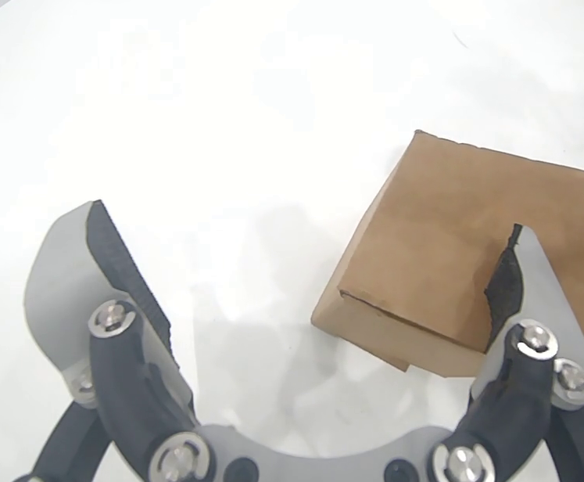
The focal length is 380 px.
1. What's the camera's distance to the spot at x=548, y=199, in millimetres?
128 mm
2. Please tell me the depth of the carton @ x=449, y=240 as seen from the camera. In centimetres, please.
13.1 cm
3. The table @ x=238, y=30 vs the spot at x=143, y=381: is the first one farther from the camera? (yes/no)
yes
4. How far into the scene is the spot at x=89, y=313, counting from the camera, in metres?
0.076 m
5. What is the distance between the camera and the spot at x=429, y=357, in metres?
0.145 m
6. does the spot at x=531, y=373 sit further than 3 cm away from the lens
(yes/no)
yes
